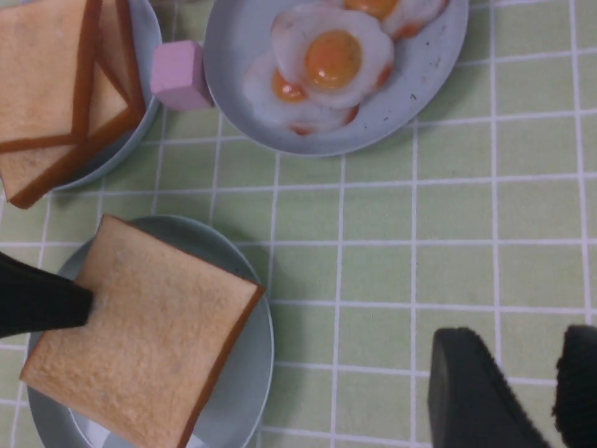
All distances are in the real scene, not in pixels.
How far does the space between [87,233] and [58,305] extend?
0.106m

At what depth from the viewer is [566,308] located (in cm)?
32.4

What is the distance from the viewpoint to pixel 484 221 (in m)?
0.349

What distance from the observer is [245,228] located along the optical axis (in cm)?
39.7

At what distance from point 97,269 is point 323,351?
155 millimetres

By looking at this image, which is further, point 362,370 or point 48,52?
point 48,52

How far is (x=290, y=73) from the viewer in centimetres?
39.3

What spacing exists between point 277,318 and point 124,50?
0.244 m

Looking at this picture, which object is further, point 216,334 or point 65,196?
point 65,196

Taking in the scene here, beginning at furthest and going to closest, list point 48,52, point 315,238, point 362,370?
point 48,52
point 315,238
point 362,370

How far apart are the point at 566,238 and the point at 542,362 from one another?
0.073m

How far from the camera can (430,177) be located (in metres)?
0.366

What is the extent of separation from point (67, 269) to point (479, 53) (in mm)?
323

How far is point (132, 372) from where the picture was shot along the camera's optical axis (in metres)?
0.347

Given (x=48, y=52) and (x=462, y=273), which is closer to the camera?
(x=462, y=273)

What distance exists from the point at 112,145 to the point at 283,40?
0.155 m

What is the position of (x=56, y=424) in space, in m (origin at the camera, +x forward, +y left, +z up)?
(0.393, 0.169, -0.140)

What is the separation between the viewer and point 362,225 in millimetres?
372

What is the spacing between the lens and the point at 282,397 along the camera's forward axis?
361mm

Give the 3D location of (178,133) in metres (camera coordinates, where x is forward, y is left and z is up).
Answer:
(0.433, 0.092, 0.069)

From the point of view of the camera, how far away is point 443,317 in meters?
0.342

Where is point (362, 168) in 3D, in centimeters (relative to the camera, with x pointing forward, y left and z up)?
(38.2, -4.3, 3.8)

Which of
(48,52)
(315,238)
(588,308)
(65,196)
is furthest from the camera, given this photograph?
(65,196)
